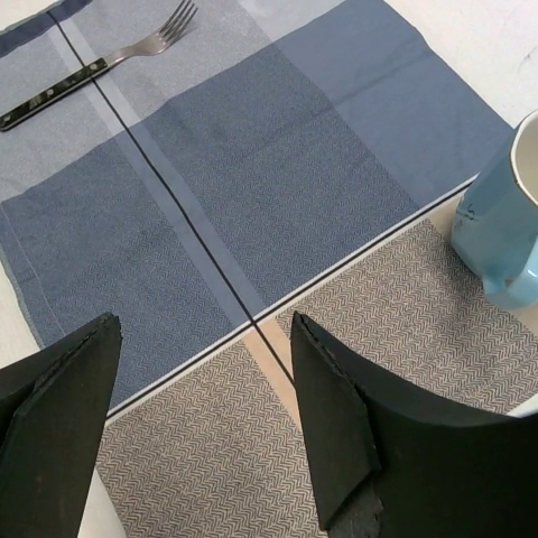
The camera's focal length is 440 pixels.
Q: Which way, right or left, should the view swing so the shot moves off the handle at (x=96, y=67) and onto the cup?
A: right
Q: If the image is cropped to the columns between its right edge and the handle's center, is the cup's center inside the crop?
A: yes
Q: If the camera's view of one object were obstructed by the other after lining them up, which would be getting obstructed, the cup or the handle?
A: the handle
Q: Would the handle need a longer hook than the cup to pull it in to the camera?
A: yes
